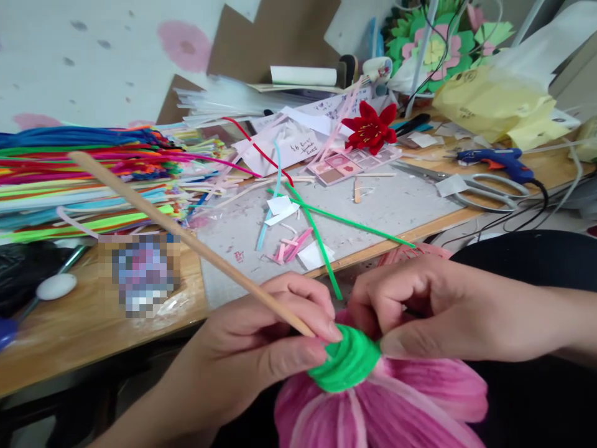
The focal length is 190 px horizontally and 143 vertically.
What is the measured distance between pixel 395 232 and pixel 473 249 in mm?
133

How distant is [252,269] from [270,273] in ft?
0.103

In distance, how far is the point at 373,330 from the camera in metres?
0.117

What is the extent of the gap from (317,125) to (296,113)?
5.8cm

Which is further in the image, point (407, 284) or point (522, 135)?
point (522, 135)

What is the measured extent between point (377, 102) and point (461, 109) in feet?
0.699

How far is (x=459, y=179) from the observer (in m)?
0.286

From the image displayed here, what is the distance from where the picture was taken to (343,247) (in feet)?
0.947

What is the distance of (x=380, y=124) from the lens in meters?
0.373

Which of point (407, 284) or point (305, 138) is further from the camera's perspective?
point (305, 138)

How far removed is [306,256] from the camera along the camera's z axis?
0.293 m

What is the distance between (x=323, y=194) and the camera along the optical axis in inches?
14.77

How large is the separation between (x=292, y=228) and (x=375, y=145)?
0.301 m

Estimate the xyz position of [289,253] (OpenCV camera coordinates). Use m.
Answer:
(-0.011, 0.060, 0.302)

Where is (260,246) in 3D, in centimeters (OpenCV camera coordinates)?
(-5.8, 4.8, 33.2)

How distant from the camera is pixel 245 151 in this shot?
1.347 feet

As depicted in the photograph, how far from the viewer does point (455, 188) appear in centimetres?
28.5

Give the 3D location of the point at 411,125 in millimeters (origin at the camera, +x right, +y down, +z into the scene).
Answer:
(284, -330, 444)

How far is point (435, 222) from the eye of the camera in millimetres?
271

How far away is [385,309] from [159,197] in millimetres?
395
